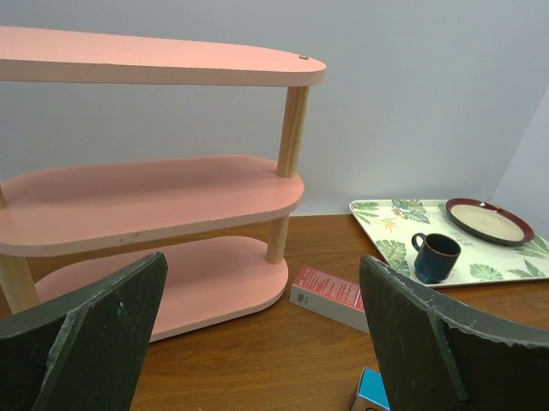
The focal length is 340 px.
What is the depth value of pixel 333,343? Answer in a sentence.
Pixel 333,343 is at a depth of 0.490 m.
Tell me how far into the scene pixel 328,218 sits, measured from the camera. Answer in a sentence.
Pixel 328,218 sits 0.788 m from the camera.
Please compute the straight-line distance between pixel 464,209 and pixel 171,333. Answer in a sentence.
Pixel 171,333 lies at a distance from pixel 464,209 of about 0.784 m.
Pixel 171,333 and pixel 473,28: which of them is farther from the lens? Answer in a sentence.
In this photo, of pixel 171,333 and pixel 473,28, the more distant one is pixel 473,28.
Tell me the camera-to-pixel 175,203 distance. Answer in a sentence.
The depth of pixel 175,203 is 0.404 m.
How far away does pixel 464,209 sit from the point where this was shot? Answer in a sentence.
Pixel 464,209 is at a depth of 0.879 m.
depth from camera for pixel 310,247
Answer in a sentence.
Pixel 310,247 appears at a camera distance of 0.685 m.
